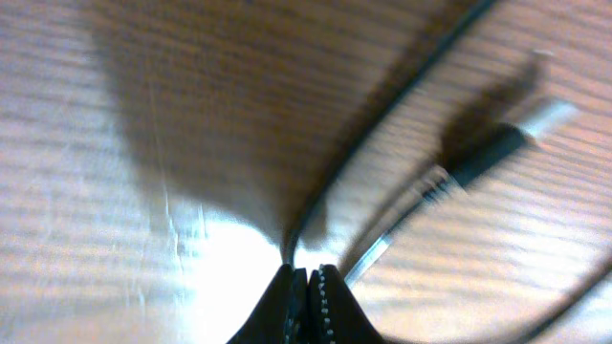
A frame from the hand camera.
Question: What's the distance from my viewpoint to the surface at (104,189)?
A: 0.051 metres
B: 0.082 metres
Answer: B

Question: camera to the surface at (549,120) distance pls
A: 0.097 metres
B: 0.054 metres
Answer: A

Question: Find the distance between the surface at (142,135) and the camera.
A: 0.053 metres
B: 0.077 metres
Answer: B

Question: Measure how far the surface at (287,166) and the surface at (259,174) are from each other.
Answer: 0.008 metres

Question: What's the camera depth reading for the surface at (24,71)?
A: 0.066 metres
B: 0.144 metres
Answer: A

